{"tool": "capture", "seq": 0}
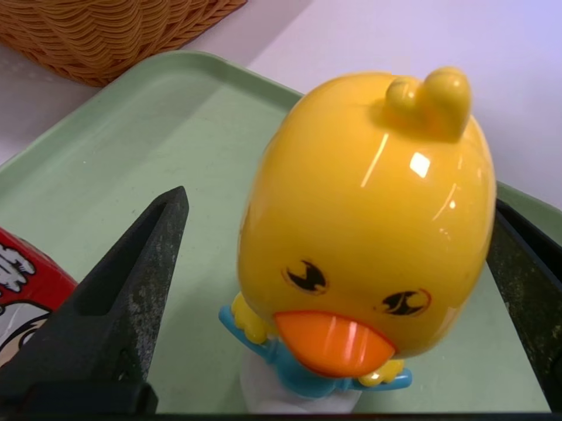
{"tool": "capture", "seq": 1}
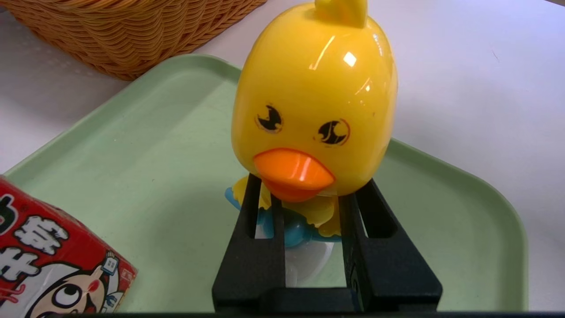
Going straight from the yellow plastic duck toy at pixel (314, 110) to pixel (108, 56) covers 18.6 cm.
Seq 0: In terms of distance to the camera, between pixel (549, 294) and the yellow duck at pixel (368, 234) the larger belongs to pixel (549, 294).
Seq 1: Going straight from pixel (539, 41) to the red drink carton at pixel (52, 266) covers 47.4 cm.
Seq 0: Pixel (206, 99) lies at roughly 23.0 cm from the camera.
